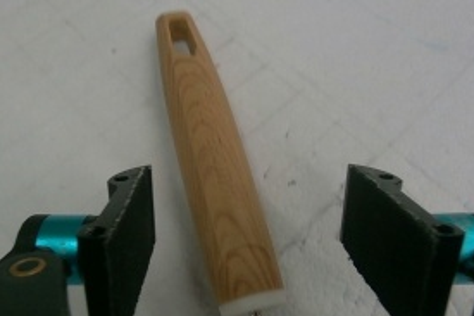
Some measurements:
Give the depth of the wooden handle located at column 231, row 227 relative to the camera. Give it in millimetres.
114 millimetres
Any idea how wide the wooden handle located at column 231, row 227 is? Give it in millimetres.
22 millimetres
